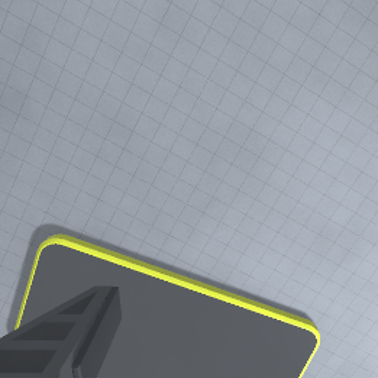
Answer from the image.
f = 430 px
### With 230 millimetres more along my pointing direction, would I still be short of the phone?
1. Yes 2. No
2

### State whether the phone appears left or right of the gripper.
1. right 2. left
2

